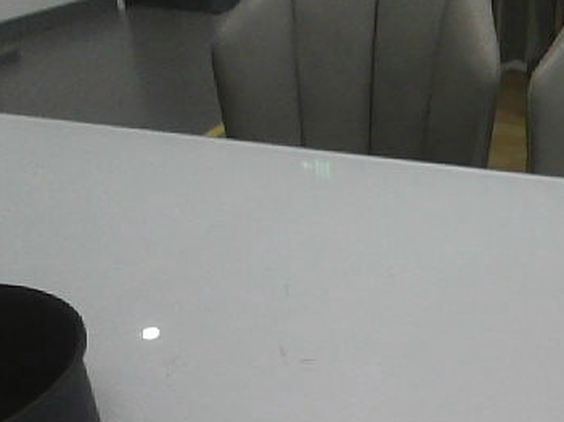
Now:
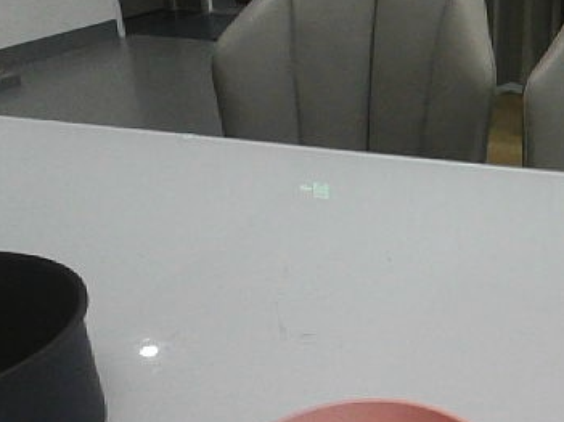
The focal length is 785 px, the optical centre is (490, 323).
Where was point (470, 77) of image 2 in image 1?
[473, 70]
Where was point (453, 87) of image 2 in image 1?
[457, 80]
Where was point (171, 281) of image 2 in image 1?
[171, 299]
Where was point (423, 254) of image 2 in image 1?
[425, 269]
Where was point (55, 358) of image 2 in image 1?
[53, 405]
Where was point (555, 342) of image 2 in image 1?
[558, 369]
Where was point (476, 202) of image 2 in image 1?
[479, 212]
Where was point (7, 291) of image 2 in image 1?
[5, 319]
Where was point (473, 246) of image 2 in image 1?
[476, 261]
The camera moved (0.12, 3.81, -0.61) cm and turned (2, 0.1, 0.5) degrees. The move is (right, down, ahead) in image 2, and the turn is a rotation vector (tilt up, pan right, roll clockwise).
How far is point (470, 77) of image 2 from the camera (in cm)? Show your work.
Same point in image 1: (473, 70)
Lens distortion: small
Corrected for the turn = (473, 70) rotated by (-2, -0.1, -0.5) degrees = (470, 100)
Disparity in y = 100 − 77 = 23 px
Pixels from centre = 100 − 323 = -223 px
Depth = (focal length × move down − pixels from centre × move ahead) ÷ disparity = (785 × 3.81 − (-223) × (-0.61)) ÷ 23 = (2990.85 − 136.03) ÷ 23 = 2854.82 ÷ 23 = 124.1 cm
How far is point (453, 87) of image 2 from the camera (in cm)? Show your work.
Same point in image 1: (457, 80)
Lens distortion: small
Corrected for the turn = (457, 80) rotated by (-2, -0.1, -0.5) degrees = (454, 110)
Disparity in y = 110 − 87 = 23 px
Pixels from centre = 110 − 323 = -213 px
Depth = (focal length × move down − pixels from centre × move ahead) ÷ disparity = (785 × 3.81 − (-213) × (-0.61)) ÷ 23 = (2990.85 − 129.93) ÷ 23 = 2860.92 ÷ 23 = 124.4 cm
